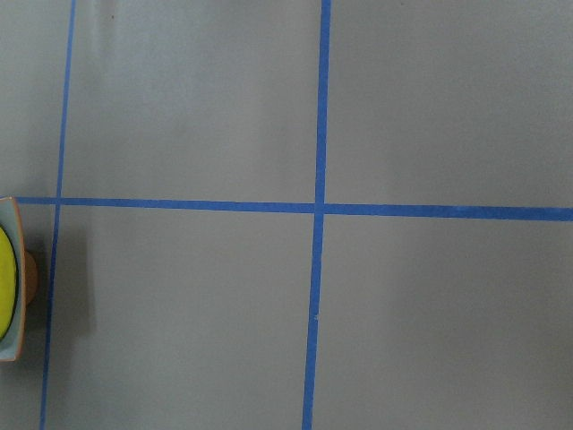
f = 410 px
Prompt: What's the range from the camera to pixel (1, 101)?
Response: 666 millimeters

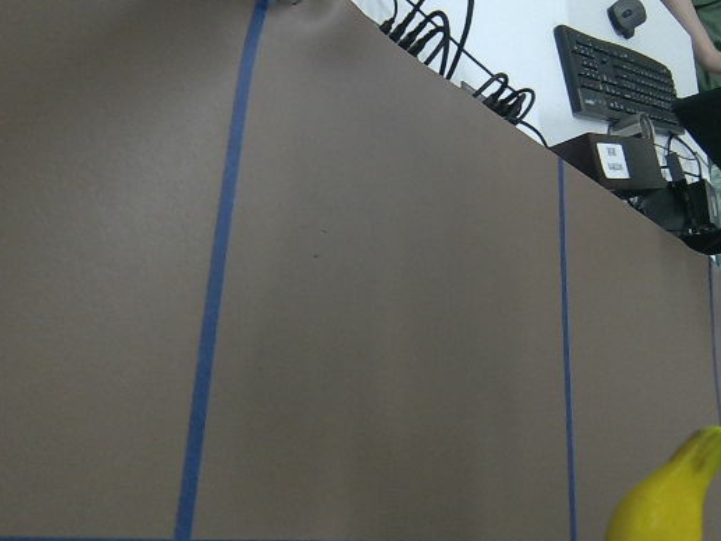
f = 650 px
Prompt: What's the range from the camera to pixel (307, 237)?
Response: 438 millimeters

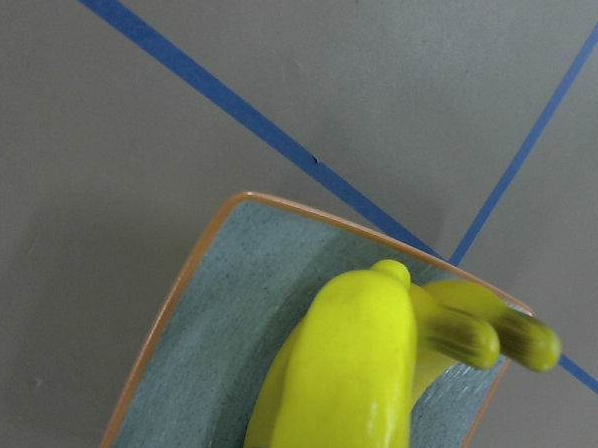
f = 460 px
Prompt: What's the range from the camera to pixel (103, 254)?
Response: 216 millimeters

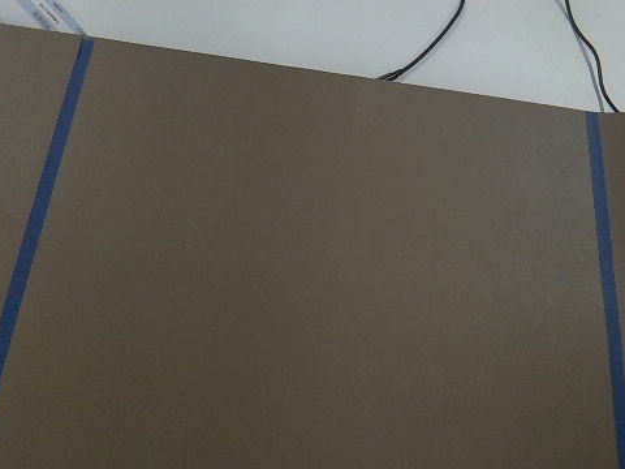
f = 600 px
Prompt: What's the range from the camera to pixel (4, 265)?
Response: 389 millimeters

